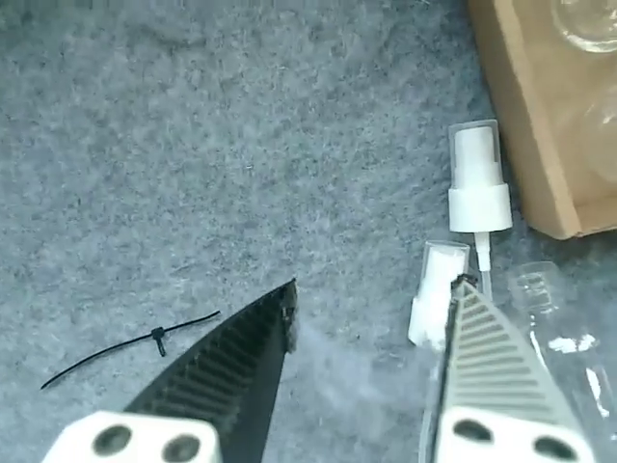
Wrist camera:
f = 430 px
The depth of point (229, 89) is 7.5 inches.
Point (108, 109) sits 8.0 inches from the camera.
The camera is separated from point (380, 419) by 7.9 inches.
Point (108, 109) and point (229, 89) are 2.3 inches apart.
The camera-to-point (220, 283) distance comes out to 8.1 inches.
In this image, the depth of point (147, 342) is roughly 8.5 inches.
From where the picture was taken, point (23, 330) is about 9.0 inches away.
